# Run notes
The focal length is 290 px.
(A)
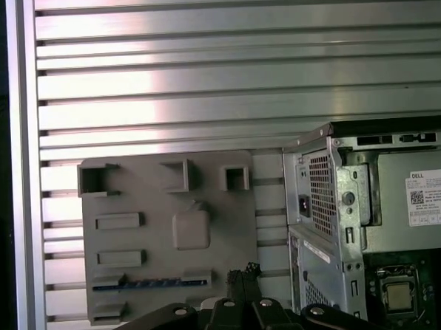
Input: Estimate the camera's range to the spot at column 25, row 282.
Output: 14.6 in.
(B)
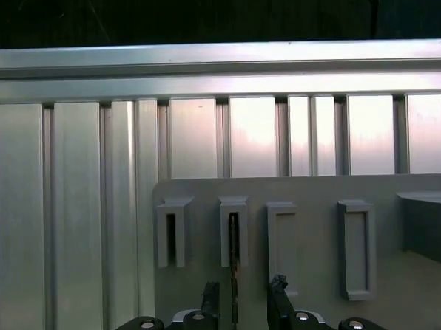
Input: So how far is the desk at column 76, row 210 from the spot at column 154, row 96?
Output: 3.6 in.
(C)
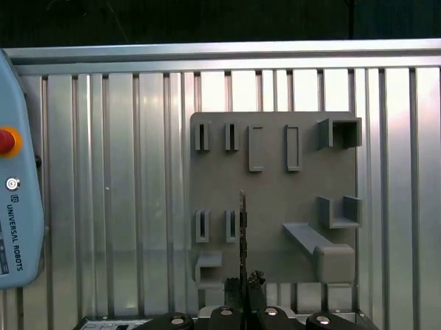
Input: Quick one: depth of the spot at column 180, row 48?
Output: 14.9 in.
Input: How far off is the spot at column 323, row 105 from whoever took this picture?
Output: 14.8 in.
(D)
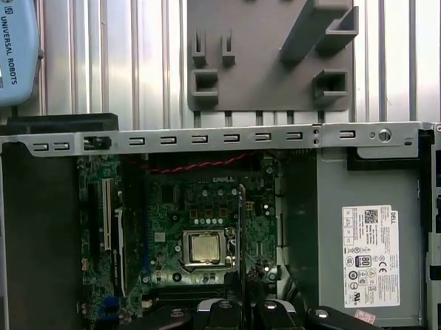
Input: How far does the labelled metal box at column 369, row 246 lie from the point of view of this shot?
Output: 8.6 in.
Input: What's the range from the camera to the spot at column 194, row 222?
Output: 14.2 in.
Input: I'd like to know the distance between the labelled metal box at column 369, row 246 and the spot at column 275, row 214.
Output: 5.9 in.
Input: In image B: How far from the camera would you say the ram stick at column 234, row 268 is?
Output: 6.9 in.
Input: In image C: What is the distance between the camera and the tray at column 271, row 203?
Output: 14.5 in.
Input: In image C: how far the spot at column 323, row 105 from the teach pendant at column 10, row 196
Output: 15.6 in.
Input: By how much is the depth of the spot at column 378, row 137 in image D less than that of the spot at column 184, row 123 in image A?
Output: 7.0 in.
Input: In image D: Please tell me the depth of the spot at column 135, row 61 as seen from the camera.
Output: 14.7 in.
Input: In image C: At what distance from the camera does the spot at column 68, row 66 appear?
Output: 14.9 in.
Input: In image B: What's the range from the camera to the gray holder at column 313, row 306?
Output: 7.3 in.
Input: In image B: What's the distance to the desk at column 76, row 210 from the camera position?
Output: 7.6 in.
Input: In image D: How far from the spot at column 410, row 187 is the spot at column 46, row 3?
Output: 18.0 in.
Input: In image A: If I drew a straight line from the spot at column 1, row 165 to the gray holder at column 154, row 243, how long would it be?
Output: 45.3 in.
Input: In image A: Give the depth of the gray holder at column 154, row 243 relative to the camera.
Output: 14.5 in.
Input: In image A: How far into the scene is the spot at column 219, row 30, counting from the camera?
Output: 15.3 in.
